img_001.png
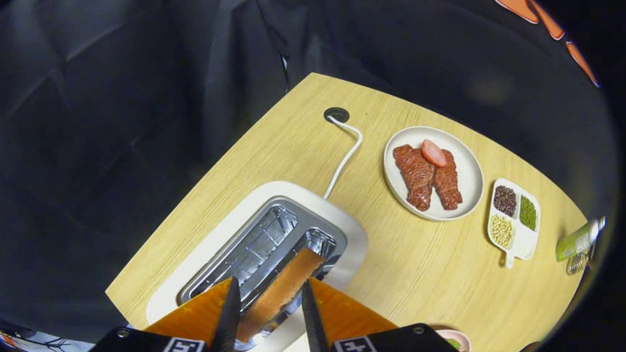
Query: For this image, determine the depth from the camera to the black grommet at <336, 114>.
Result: Around 0.511 m.
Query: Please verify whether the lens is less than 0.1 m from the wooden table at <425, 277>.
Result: No.
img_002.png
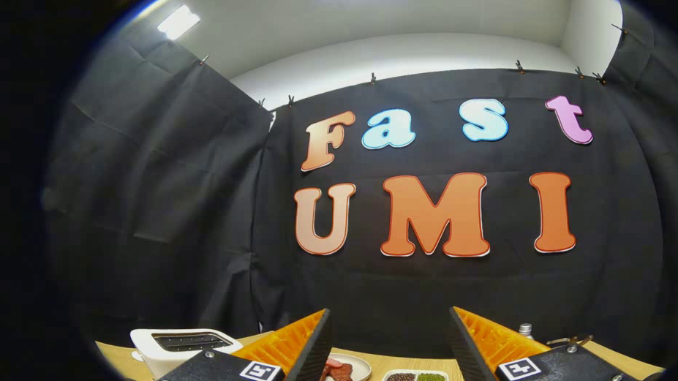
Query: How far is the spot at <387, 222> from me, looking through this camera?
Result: Looks like 0.829 m.
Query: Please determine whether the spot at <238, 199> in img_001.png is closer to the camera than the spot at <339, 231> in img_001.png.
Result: No.
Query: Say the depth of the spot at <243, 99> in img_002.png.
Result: 1.397 m from the camera.
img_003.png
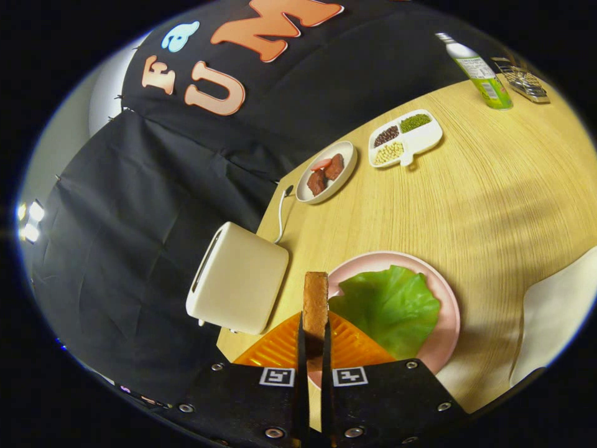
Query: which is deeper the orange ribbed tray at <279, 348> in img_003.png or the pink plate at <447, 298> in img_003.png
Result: It would be the pink plate.
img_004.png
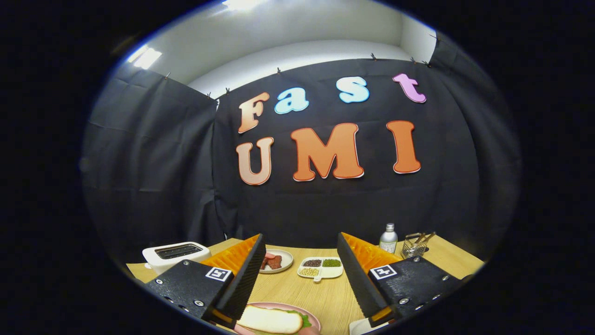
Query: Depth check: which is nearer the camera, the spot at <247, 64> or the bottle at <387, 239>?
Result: The bottle at <387, 239>, I think.
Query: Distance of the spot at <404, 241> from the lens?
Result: Maybe 0.450 m.
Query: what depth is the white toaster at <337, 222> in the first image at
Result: Looks like 0.196 m.
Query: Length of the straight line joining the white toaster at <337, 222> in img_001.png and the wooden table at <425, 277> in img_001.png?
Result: roughly 0.233 m
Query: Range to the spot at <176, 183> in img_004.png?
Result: Depth: 0.807 m.
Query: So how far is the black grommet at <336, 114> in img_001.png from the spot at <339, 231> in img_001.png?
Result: About 0.381 m.
